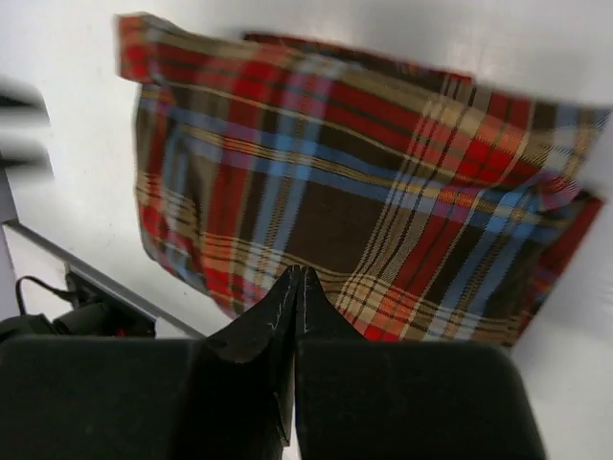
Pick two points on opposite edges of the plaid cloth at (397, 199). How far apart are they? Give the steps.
Real size ≈ 28.9 cm
Opposite edges: (137, 153), (583, 233)
Size in pixels = √((583 − 137)² + (233 − 153)²) = 453 px
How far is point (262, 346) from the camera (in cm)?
7.3
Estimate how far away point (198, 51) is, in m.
0.21
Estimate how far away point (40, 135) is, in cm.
48.9
